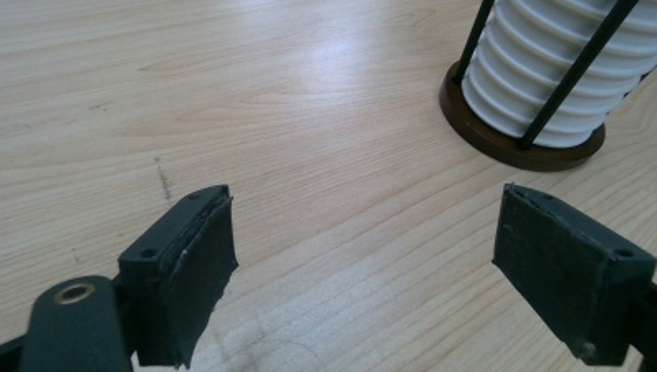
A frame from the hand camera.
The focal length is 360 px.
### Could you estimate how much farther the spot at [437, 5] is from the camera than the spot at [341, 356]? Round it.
It's 8 in farther away.

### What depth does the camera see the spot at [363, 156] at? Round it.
8 in or so.

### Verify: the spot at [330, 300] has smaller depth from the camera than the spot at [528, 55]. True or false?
True.

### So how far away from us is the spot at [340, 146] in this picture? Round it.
Roughly 8 in.

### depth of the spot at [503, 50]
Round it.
It's about 8 in away.

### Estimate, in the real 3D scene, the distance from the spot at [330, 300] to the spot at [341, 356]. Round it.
About 1 in, straight-line.

